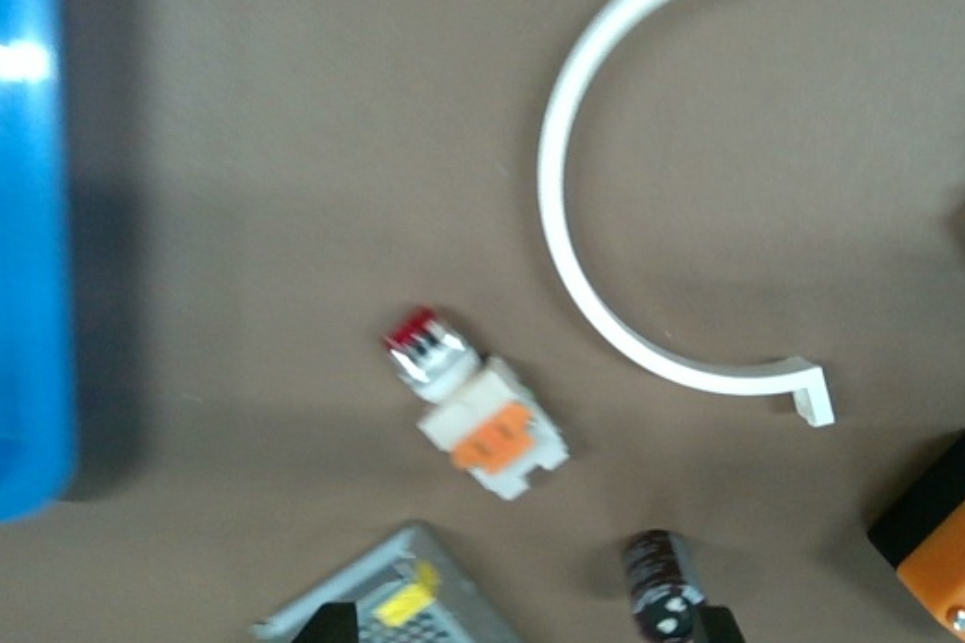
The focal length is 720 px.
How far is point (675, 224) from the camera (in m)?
0.285
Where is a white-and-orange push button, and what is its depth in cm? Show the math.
Location: (472, 407)
Edge pixels: (399, 326), (530, 471)
Size in the image = √((530 - 399)² + (471 - 326)²) = 195 px
Physical size ≈ 7.7 cm
Distance = focal length × physical size / size in the image = 720 × 7.7 / 195 = 28.4 cm
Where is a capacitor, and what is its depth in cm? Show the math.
Location: (660, 588)
Edge pixels: (629, 596), (695, 579)
Size in the image = √((695 - 629)² + (596 - 579)²) = 68 px
Physical size ≈ 2.7 cm
Distance = focal length × physical size / size in the image = 720 × 2.7 / 68 = 28.6 cm
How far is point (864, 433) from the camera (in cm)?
31.3
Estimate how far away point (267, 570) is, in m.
0.323
